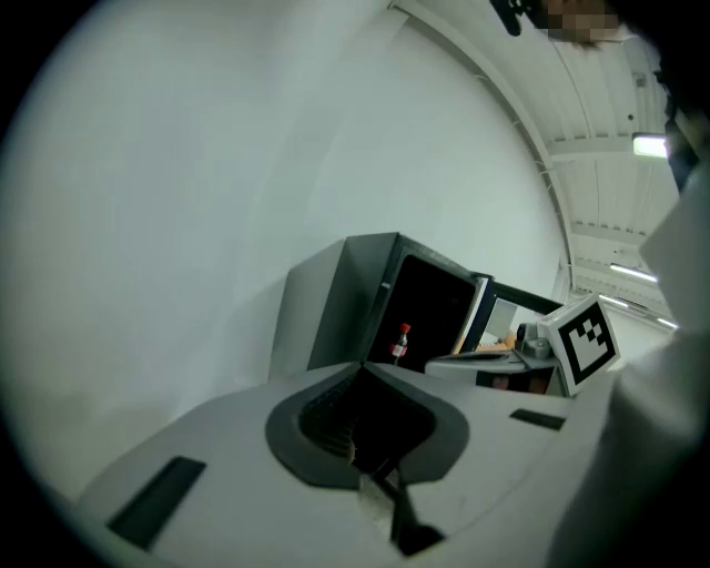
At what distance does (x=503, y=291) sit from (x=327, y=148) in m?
0.727

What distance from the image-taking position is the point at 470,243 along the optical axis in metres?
0.902

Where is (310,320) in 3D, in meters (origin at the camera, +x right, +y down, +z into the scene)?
(-0.201, 0.161, 0.669)

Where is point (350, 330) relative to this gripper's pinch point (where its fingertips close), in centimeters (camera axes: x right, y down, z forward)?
(-3.0, 7.0, 30.3)

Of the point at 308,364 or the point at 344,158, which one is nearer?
the point at 344,158

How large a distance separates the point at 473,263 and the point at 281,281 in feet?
3.538

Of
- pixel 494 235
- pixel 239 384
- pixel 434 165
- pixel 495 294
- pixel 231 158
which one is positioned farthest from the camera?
pixel 494 235

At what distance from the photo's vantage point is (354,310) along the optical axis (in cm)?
41.7

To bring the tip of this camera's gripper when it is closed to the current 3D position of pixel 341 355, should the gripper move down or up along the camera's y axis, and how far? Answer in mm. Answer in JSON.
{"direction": "down", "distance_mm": 144}

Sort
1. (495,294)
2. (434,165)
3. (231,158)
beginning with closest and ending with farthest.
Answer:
(231,158) → (495,294) → (434,165)

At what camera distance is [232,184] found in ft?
1.161

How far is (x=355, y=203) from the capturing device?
0.622 metres

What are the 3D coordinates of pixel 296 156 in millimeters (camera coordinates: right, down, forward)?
(-202, -407, 457)

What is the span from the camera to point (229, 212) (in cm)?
38.6

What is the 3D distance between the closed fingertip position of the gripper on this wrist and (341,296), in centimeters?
42.5

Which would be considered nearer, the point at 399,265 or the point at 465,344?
the point at 399,265

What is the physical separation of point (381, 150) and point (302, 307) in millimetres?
733

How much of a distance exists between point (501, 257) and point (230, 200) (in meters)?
1.633

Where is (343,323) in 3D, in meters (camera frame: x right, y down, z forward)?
(-0.043, 0.118, 0.461)

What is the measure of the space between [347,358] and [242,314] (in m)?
0.397

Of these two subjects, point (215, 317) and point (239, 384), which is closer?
point (215, 317)

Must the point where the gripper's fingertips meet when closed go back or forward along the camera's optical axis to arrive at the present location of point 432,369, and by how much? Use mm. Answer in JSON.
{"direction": "forward", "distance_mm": 48}

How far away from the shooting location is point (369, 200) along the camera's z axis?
0.638 m

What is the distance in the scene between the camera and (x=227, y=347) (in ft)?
1.628

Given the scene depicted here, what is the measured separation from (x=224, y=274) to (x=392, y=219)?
664 mm

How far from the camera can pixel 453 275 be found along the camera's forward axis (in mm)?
424

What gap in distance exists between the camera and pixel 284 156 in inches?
17.43
